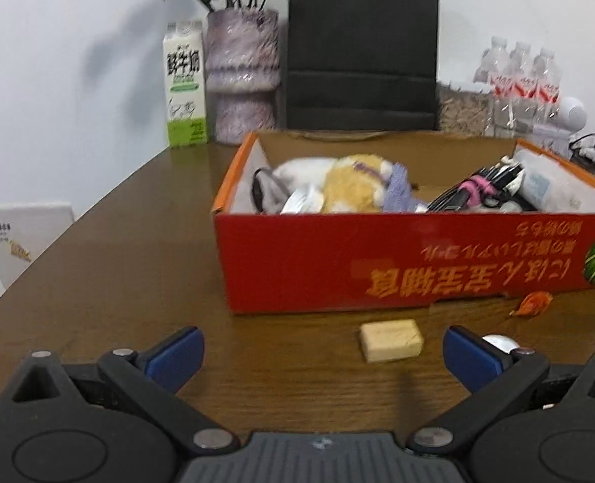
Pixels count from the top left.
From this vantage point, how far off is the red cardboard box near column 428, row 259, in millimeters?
Approximately 212mm
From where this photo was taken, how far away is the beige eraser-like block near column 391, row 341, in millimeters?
Approximately 195mm
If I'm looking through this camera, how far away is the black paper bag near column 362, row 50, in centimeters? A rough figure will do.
Approximately 55cm
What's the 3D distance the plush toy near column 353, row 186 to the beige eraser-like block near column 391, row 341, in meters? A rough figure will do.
Approximately 0.14m
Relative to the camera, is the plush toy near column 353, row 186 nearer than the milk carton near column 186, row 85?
Yes
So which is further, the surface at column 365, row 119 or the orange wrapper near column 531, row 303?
The surface at column 365, row 119
